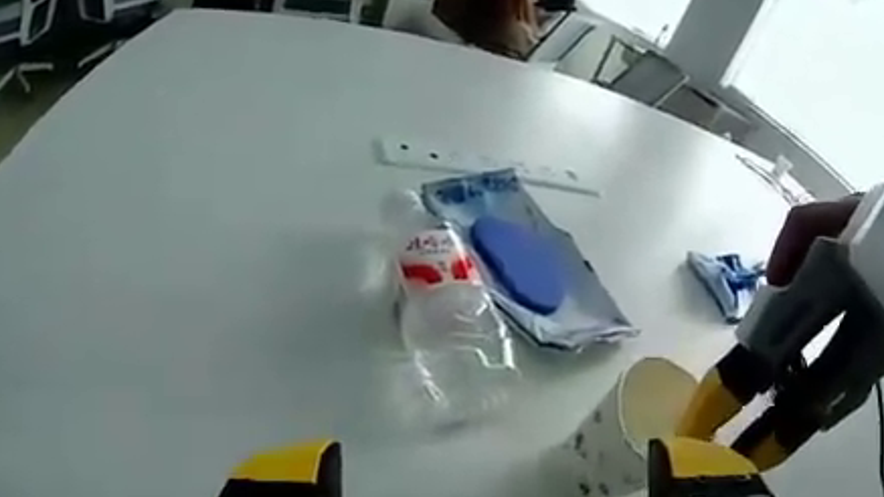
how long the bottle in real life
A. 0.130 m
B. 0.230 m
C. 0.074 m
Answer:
A. 0.130 m
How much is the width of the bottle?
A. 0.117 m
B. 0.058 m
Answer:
B. 0.058 m
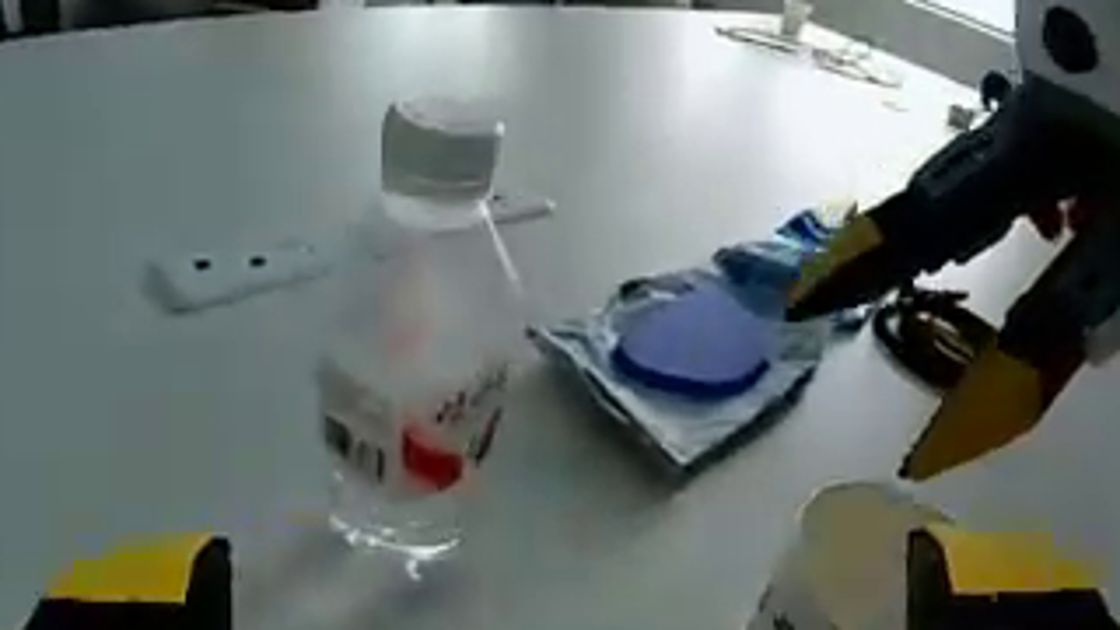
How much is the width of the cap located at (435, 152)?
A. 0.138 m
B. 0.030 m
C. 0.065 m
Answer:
B. 0.030 m
